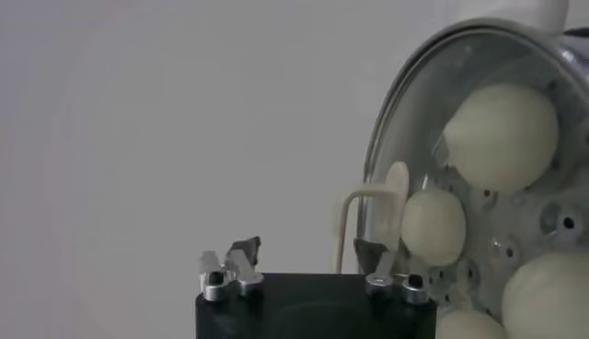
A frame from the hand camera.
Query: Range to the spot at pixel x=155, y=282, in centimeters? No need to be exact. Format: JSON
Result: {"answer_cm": 53}
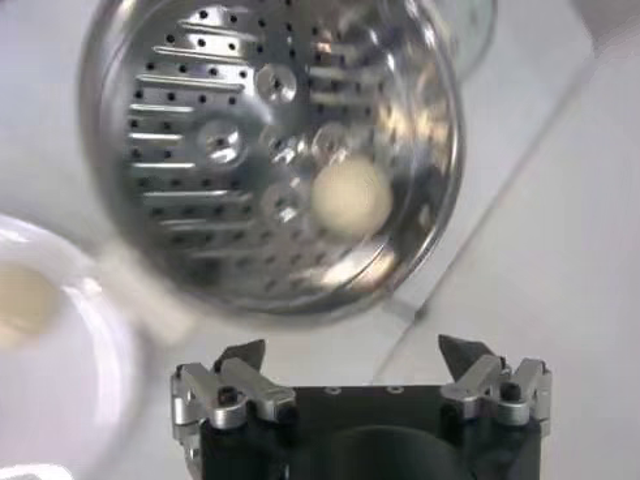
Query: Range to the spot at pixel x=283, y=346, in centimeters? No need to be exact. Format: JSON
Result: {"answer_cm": 55}
